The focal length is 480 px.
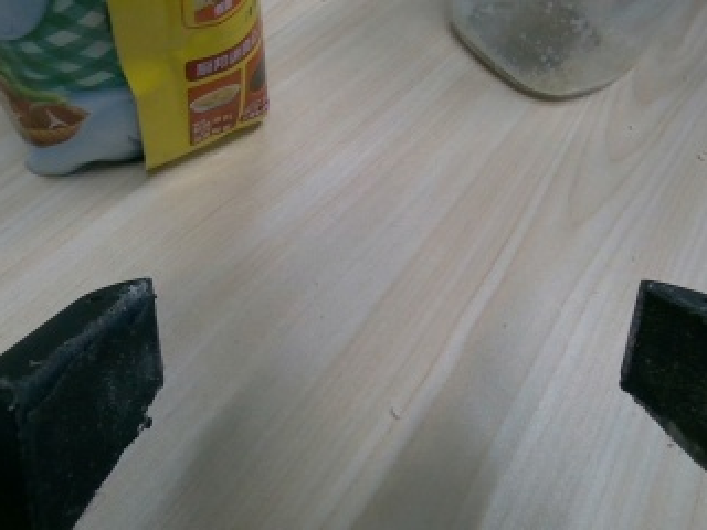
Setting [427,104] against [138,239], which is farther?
[427,104]

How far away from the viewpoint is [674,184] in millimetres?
178

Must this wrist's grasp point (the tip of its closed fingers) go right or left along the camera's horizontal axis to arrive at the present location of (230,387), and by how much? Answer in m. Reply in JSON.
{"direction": "left", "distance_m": 0.040}

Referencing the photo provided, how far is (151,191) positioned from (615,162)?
16.6cm

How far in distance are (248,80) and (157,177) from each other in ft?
0.14

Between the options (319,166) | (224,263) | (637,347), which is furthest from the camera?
(319,166)

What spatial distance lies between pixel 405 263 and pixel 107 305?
89 mm

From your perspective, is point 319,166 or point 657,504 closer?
point 657,504

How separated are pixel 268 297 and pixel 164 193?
0.162 feet

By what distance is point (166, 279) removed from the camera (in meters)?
0.13

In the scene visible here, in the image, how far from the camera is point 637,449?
0.12 meters

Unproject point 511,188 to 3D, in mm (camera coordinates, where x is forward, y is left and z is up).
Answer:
(167, -55, 27)

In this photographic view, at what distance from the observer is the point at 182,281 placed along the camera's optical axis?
0.13 meters

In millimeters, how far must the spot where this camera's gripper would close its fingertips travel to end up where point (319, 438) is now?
40

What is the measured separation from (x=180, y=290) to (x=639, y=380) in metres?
0.11

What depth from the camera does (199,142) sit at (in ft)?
0.49

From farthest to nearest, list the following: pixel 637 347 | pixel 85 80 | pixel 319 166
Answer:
pixel 319 166, pixel 85 80, pixel 637 347

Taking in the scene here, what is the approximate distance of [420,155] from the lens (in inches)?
6.70

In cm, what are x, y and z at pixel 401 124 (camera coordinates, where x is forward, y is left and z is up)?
(17.7, -1.7, 5.2)

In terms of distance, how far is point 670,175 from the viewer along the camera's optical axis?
0.18 metres

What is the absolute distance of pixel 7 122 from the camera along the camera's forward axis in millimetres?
155

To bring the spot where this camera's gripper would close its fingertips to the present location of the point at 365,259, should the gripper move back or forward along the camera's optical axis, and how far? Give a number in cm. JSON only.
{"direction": "forward", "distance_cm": 3.2}

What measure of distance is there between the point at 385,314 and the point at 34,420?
9.2cm

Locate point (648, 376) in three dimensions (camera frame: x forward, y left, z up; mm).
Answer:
(73, -45, -17)

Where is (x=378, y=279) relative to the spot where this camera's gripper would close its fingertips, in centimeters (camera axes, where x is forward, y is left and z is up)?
(2.9, 0.2, 0.2)

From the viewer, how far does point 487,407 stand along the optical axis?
0.411 ft

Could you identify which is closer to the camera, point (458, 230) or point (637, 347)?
point (637, 347)
